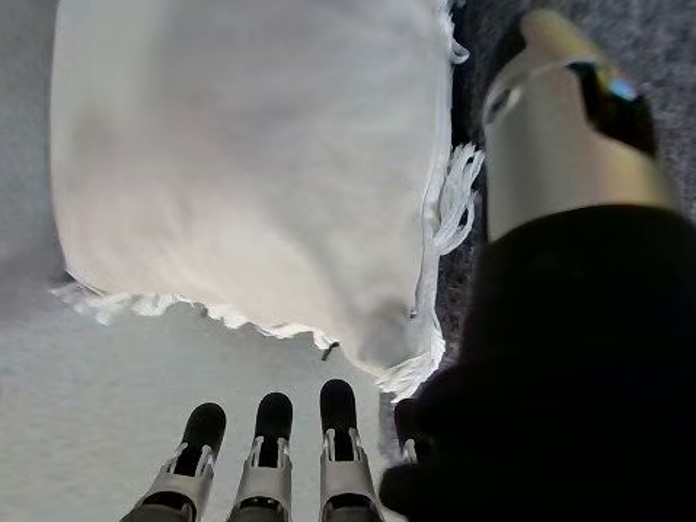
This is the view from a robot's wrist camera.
Input: Farther one, the cushion at (252, 131) or point (168, 192)?
Output: point (168, 192)
Input: How far does the camera sit from point (268, 131)? In mm, please.
Output: 215 mm
Input: depth of point (440, 221)
In mm, please.
Output: 224 mm
Input: Of point (188, 165) and point (306, 358), which has the smaller depth?
Output: point (188, 165)
Input: Estimate the camera's range to point (204, 166). In mm, please.
Output: 245 mm
